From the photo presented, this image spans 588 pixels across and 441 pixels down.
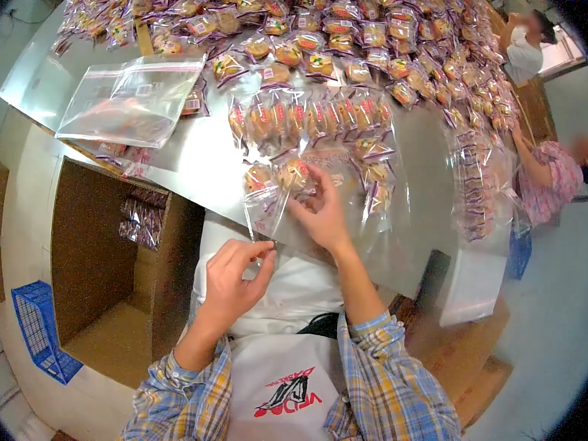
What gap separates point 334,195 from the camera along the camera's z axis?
357 millimetres

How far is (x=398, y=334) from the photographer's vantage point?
319 mm

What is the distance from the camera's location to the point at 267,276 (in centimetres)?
29.7

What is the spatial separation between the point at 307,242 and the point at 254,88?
0.334m

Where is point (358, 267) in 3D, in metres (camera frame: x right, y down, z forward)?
(0.105, 0.075, 0.348)

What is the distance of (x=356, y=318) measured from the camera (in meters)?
0.360

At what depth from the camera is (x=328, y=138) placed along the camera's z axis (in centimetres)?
43.1

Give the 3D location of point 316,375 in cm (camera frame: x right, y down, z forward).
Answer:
(3.4, 21.3, 25.7)

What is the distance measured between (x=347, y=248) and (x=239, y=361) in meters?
0.273

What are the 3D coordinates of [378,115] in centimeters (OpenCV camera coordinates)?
(17.4, -21.1, 40.4)

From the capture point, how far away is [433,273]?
0.513 meters

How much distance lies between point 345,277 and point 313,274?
11.0cm

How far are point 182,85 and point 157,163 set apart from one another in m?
0.157

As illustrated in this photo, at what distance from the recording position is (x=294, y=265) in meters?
0.475

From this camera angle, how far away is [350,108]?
0.380 m

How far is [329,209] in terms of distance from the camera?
0.355 m
